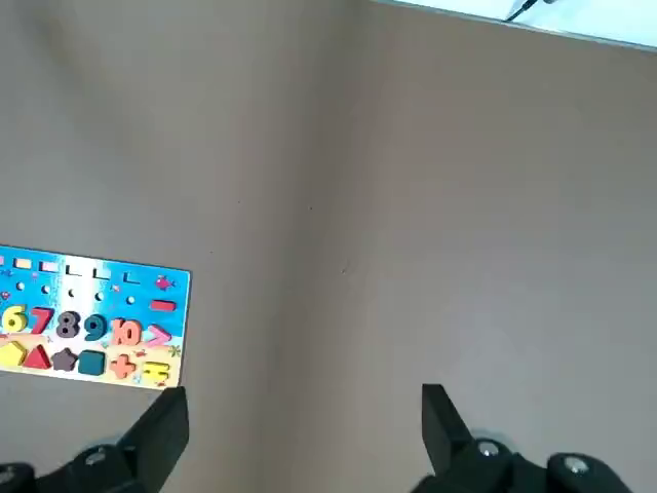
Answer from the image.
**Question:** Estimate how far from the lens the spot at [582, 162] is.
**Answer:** about 57.7 centimeters

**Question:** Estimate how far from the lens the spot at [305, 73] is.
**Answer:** about 56.3 centimeters

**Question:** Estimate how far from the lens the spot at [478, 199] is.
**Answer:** about 57.8 centimeters

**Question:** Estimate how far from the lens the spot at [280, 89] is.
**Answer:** about 56.4 centimeters

